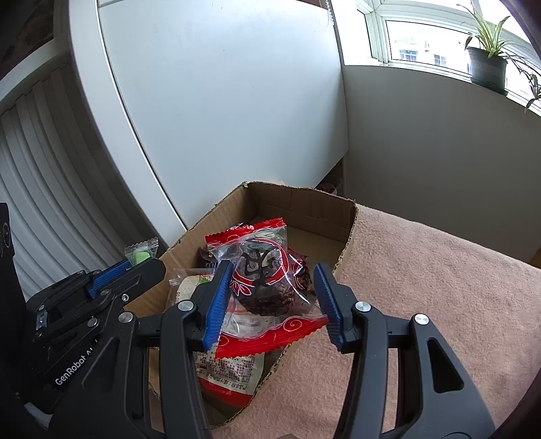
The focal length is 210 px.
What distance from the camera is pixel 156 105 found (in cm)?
20.3

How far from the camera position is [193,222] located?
30.0 cm

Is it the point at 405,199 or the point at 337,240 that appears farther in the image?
the point at 405,199

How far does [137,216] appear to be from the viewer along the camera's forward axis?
0.33 m

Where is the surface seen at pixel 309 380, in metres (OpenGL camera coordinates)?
(0.034, -0.147, -0.137)

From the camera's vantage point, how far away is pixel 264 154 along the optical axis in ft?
1.26

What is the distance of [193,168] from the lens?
0.28m

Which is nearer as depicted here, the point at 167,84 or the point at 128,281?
the point at 128,281

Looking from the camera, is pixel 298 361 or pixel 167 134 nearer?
pixel 298 361

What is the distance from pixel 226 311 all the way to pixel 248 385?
0.07 metres

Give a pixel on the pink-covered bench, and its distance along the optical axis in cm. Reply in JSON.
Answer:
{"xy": [440, 287], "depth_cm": 16.5}

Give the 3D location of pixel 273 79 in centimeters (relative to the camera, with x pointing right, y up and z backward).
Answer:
(0.3, 25.4, -33.7)

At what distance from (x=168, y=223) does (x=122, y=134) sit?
135mm

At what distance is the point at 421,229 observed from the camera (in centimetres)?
23.0

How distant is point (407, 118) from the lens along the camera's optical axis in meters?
0.48

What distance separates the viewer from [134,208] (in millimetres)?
322

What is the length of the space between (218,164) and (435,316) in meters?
0.35

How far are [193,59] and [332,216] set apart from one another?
281mm
